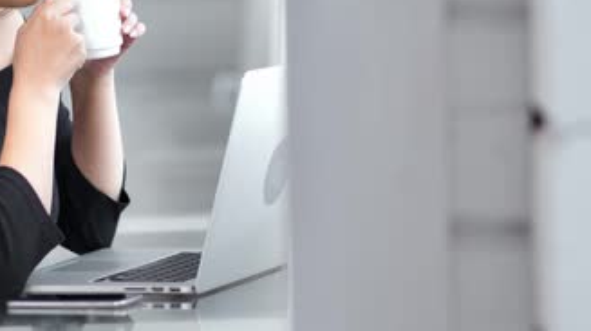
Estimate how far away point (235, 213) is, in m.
3.25
